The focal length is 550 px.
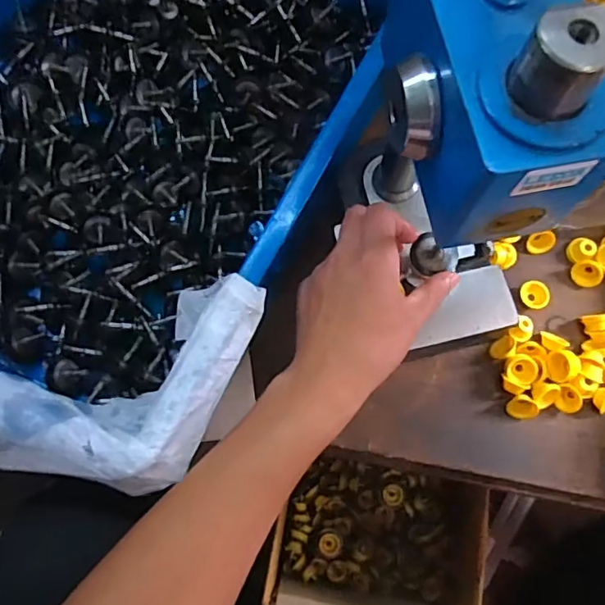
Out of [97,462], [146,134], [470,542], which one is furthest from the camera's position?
[470,542]

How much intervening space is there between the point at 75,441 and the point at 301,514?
1.513 ft

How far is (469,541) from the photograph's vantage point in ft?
2.081

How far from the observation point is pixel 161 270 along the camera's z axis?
45.7 cm

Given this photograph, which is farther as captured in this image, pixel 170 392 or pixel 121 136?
pixel 121 136

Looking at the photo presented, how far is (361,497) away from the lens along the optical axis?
72.4 cm

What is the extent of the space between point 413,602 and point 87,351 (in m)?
0.509

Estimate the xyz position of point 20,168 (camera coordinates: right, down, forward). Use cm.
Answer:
(-24.4, -11.6, 47.5)

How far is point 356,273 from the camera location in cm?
34.5

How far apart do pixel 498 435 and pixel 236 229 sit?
28.0cm

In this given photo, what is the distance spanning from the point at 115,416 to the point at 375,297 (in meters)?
0.188

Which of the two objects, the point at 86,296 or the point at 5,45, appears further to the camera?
the point at 5,45

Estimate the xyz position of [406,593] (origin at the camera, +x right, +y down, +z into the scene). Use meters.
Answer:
(0.128, 0.359, 0.680)

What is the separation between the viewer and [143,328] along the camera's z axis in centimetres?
43.5

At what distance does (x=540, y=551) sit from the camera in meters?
0.792

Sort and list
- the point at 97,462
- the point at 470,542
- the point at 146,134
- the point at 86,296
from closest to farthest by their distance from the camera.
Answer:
the point at 97,462, the point at 86,296, the point at 146,134, the point at 470,542

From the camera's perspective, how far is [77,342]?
0.433 meters

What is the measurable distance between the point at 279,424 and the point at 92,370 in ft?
0.596

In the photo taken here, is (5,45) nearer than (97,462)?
No

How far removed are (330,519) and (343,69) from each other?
537 mm

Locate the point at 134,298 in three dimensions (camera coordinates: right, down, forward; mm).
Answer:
(-136, -3, 447)

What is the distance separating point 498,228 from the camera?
0.276 metres

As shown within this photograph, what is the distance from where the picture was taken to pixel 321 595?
66.5 centimetres
